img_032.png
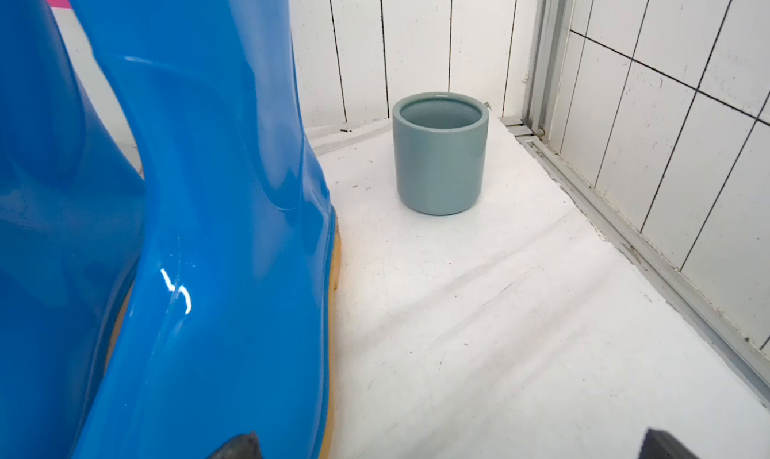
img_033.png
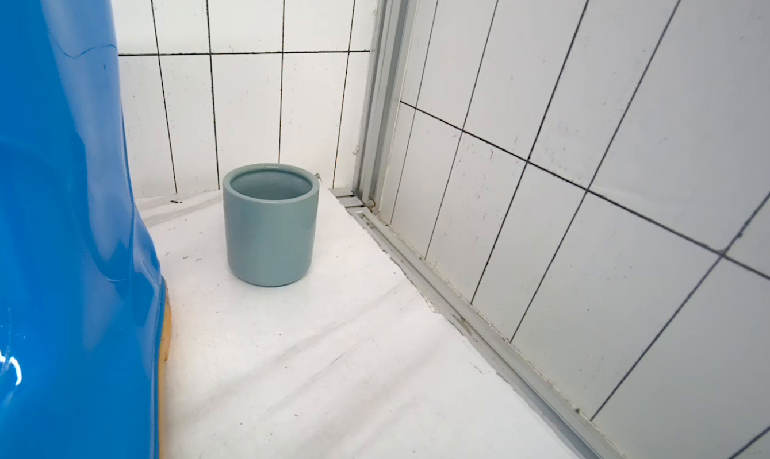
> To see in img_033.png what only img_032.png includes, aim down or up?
Down
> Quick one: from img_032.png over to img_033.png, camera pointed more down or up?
Up
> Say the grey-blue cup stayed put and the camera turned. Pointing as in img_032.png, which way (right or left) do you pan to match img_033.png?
Right
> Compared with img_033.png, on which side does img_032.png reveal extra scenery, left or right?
Left
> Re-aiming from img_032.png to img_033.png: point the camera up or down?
Up
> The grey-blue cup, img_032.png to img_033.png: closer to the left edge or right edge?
Left edge
